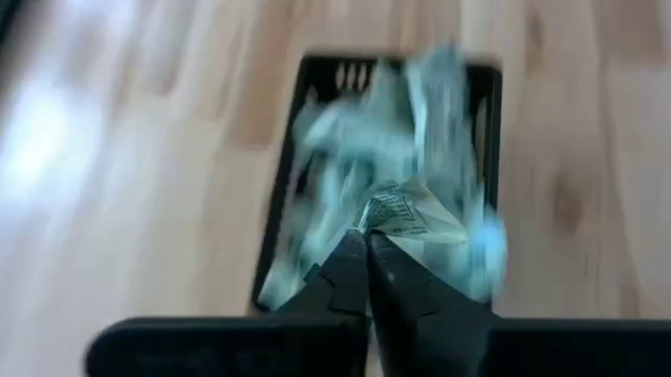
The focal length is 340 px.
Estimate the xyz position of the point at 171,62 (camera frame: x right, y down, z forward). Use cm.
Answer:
(-14.4, -11.2, 29.2)

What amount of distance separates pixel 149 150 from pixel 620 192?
33.2 cm

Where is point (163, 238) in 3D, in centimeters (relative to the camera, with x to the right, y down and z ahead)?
(-12.9, 3.4, 25.0)

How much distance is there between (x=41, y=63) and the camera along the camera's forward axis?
1.049ft

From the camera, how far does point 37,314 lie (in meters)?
0.252

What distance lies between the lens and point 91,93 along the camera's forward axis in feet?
0.982

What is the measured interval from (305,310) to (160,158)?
252 mm

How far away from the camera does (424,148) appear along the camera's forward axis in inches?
6.74

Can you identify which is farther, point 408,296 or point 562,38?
point 562,38

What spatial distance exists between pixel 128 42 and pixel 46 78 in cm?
8.6

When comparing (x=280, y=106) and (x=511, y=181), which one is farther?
(x=280, y=106)

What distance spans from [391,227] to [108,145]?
0.256 meters

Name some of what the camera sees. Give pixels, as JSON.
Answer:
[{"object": "small black rectangular mesh tray", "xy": [280, 189]}]

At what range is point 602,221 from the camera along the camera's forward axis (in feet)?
0.659

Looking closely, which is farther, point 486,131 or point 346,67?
point 346,67

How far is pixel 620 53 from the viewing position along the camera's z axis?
0.739ft

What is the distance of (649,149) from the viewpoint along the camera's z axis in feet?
0.677

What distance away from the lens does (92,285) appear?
0.250 meters
